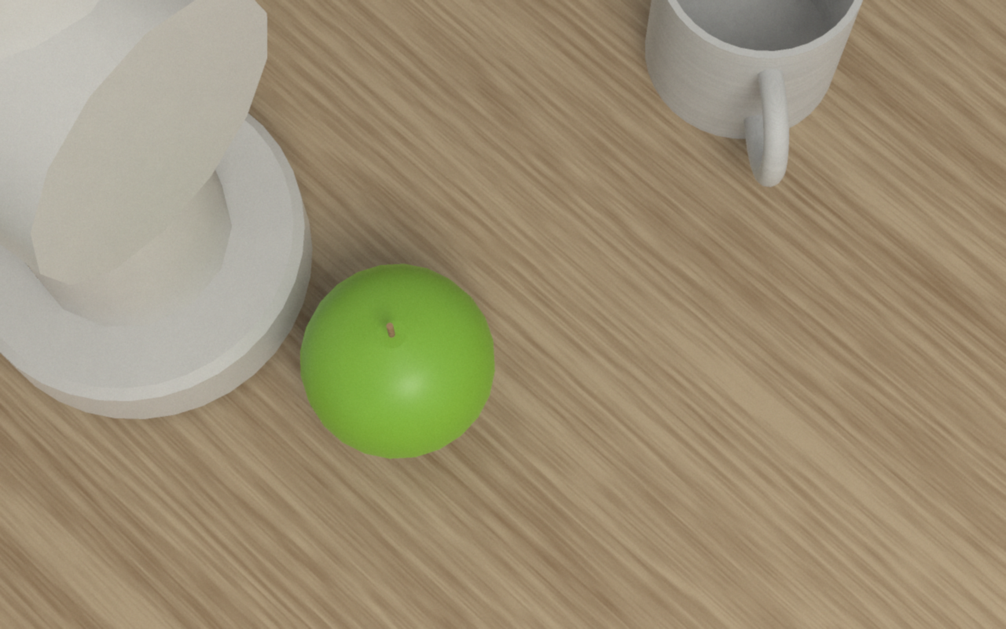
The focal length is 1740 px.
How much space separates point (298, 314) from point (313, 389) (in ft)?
0.213

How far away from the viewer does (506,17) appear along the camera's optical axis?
0.749 m

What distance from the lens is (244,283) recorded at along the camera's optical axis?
67.5 cm

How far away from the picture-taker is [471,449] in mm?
690

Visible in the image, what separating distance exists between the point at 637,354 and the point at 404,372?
0.114 m

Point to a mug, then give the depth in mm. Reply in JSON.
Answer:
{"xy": [747, 78], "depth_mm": 676}

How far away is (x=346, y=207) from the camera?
72.2 centimetres

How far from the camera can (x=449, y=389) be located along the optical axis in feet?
2.089

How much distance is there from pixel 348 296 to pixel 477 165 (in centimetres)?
11.0

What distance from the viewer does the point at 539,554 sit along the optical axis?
676 mm

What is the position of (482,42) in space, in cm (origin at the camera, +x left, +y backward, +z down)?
(0.9, -74.5, -11.6)

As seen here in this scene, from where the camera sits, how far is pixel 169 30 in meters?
0.481

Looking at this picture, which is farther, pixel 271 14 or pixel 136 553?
pixel 271 14

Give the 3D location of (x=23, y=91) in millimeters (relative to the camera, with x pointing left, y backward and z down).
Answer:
(130, -470, -60)

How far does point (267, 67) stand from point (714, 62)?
196 mm

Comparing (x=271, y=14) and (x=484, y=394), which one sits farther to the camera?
(x=271, y=14)

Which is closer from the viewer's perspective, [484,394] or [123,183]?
[123,183]

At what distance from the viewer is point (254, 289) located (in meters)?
0.674
